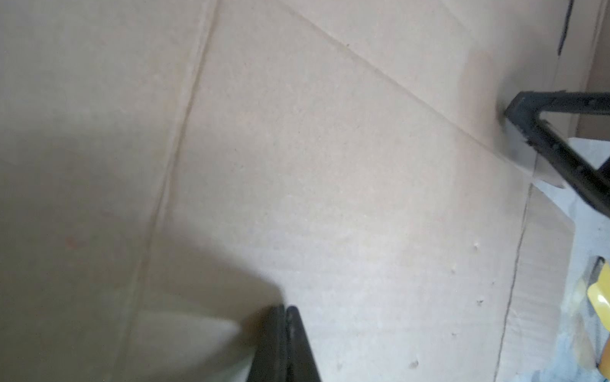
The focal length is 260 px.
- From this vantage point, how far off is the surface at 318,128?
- 9.8 centimetres
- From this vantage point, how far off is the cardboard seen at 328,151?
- 10.2 centimetres
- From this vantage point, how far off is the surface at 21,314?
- 5.6 centimetres
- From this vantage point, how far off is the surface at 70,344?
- 6.1 centimetres
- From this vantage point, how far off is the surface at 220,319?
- 8.3 centimetres
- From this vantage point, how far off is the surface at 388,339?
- 13.6 centimetres
